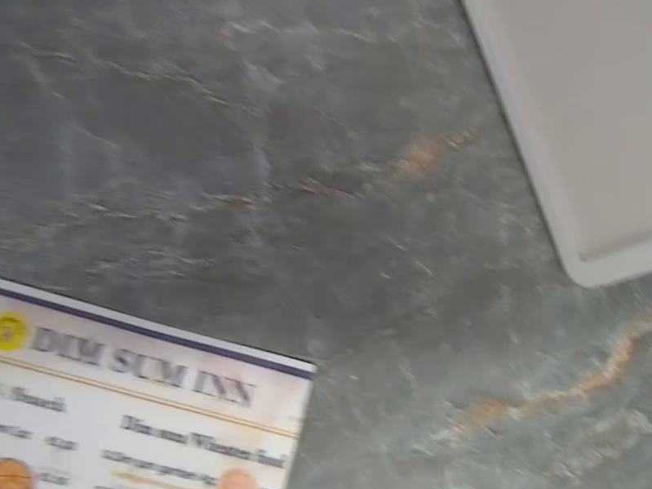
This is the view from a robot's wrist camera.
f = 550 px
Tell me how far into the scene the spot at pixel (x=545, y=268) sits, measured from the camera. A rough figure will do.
219 mm
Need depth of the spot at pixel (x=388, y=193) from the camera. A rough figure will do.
222 mm
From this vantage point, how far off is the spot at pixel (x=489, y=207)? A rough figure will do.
222 mm
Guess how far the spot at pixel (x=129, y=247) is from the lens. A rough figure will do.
216 mm
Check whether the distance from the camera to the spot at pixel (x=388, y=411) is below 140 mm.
No
